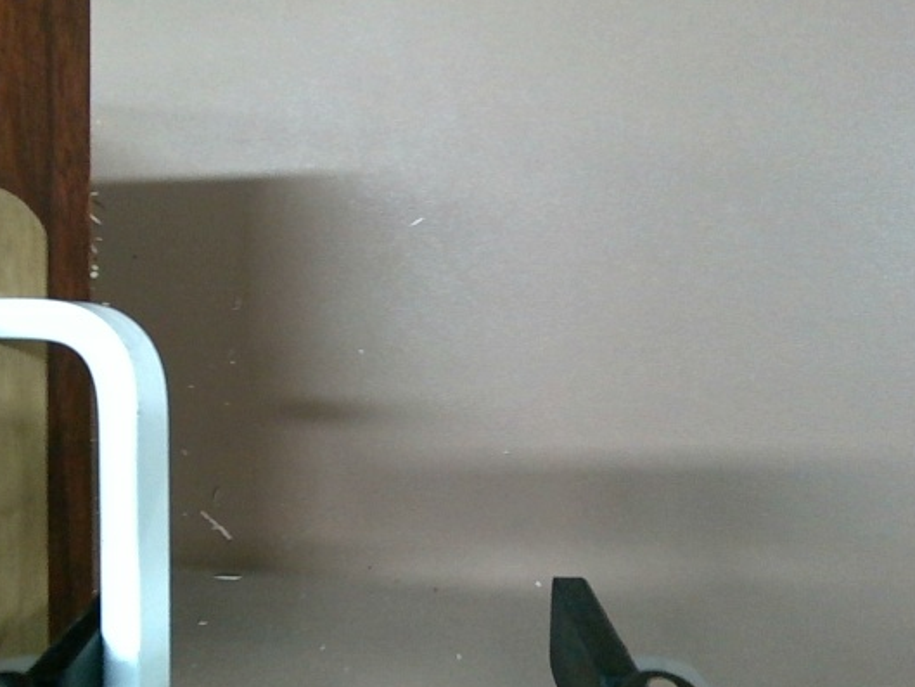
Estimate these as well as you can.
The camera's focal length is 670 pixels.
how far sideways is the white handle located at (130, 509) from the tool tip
For the fingers to line up with the white handle located at (130, 509), the hand should shift 3.7 cm to the left.
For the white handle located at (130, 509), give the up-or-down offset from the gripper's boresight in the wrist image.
The vertical component of the white handle located at (130, 509)'s offset from the gripper axis, in the wrist image, is 3.7 cm up.
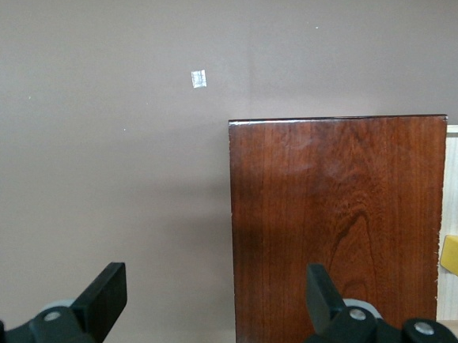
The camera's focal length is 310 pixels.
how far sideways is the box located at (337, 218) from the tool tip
For the fingers to line up with the box located at (337, 218), the hand should shift 13.1 cm to the right.
